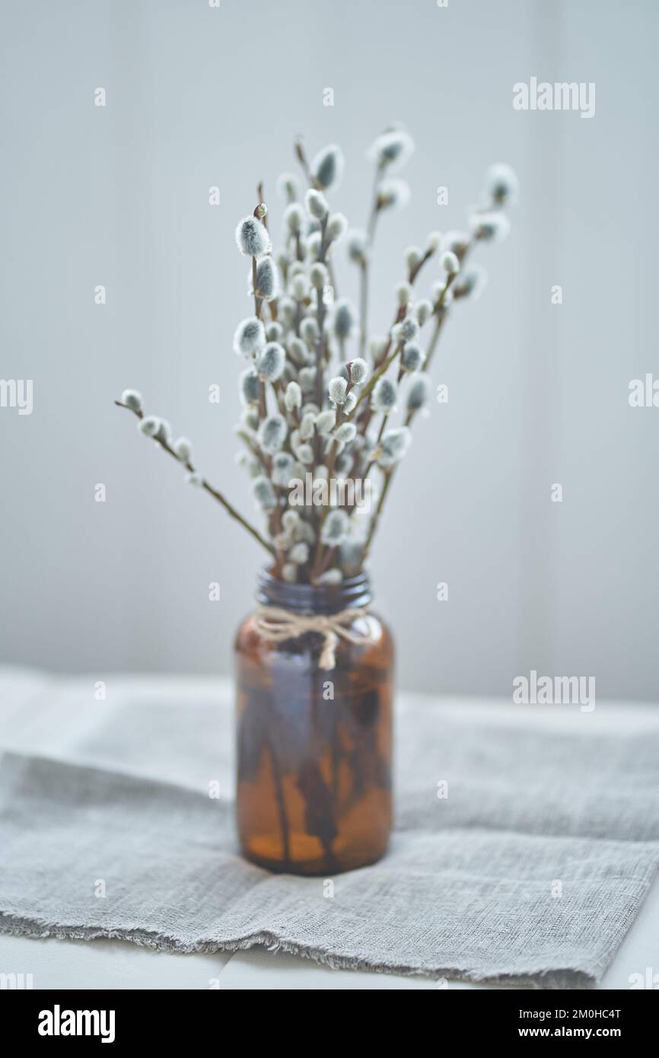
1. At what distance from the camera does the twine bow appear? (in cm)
79.6 cm
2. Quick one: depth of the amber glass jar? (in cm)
79.5 cm
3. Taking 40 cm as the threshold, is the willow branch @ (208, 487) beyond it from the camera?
Yes
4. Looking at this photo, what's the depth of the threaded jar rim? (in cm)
80.1 cm
